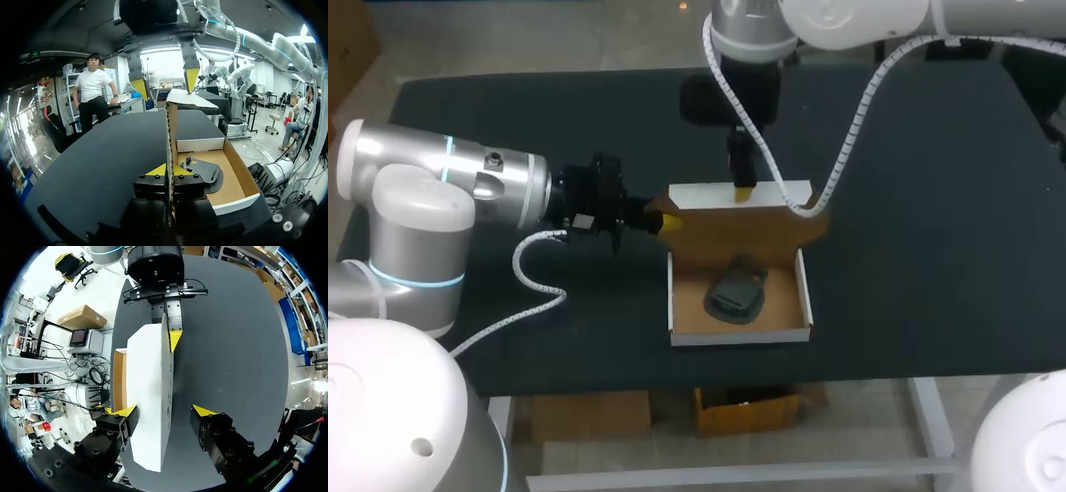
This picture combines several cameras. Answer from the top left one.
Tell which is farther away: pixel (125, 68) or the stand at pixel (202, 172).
pixel (125, 68)

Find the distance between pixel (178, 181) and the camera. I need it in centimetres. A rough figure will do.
Pixel (178, 181) sits about 8 cm away.

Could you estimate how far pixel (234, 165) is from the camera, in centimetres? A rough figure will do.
Depth: 21 cm.

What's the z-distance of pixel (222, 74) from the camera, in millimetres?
Looks like 1179 mm.

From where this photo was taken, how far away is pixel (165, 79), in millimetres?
The camera is 4261 mm from pixel (165, 79).

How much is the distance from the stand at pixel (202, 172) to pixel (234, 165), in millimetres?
Straight line: 83 mm.

